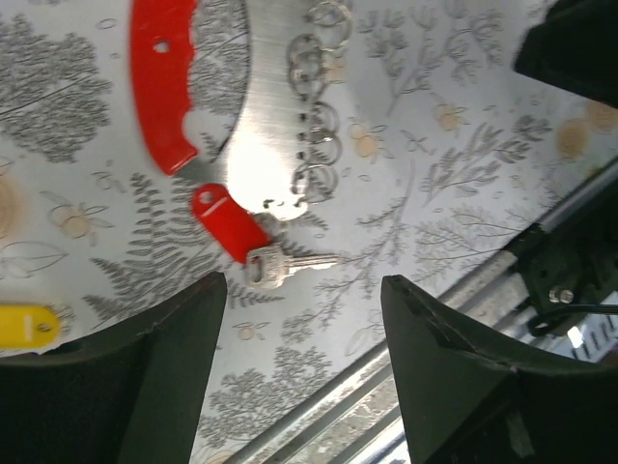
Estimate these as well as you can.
Q1. If I tell you to grab whichever is farther left in the image, which do you take, the red curved handle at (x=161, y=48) or the yellow key at (x=29, y=326)?
A1. the yellow key

Q2. In a Ken Burns effect going from the red grip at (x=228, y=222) to the yellow key at (x=29, y=326), does the view drift right or left?
A2. left

Q3. If a bug swapped left and right in a detector, which object would it wrongly call the right one, the red curved handle or the bare silver key at (x=271, y=266)?
A3. the red curved handle

Q4. If the image is read out row by row starting from the top, is the yellow key at (x=29, y=326) reached after the red curved handle?
A4. yes

